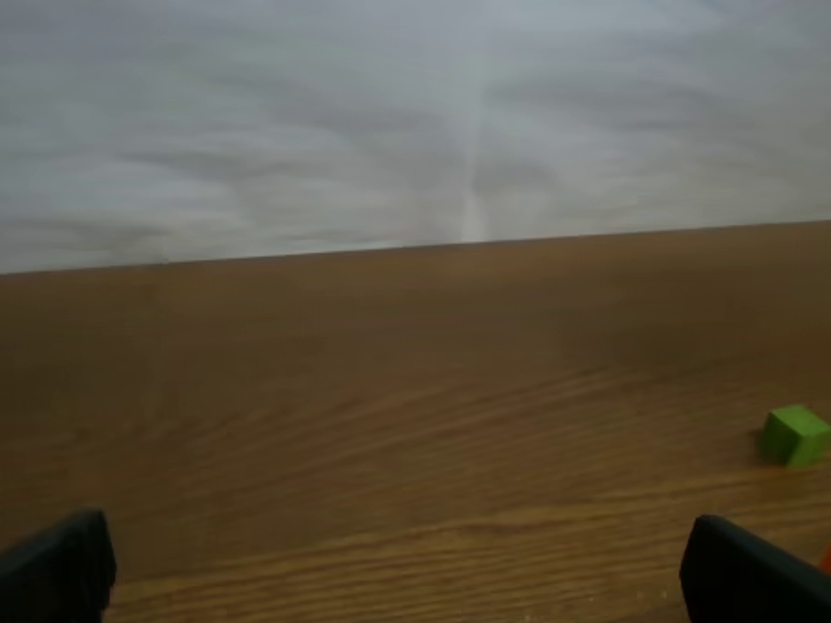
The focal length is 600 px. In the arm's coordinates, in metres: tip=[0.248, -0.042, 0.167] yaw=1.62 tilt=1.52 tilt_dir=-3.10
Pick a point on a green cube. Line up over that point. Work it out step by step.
Green cube: at (798, 435)
Where the gripper would land: below the picture
Error right in the picture ~ 0.247 m
Error up in the picture ~ 0.238 m
Picture right, in the arm's axes = (cos(yaw), sin(yaw)) = (cos(1.62), sin(1.62)) = (-0.049, 0.999)
Picture up, in the arm's axes = (-sin(yaw), cos(yaw)) = (-0.999, -0.049)
Move = error right * picture right + error up * picture up = 0.247 * (-0.049, 0.999) + 0.238 * (-0.999, -0.049) = (-0.250, 0.235) m
Target = tip + move = (0.248, -0.042) + (-0.250, 0.235) = (-0.002, 0.193) m
Distance to move = sqrt((-0.250)**2 + 0.235**2) = 0.343 m
Lined up before moving (within 0.02 m)? 0.343 >= 0.02, so no
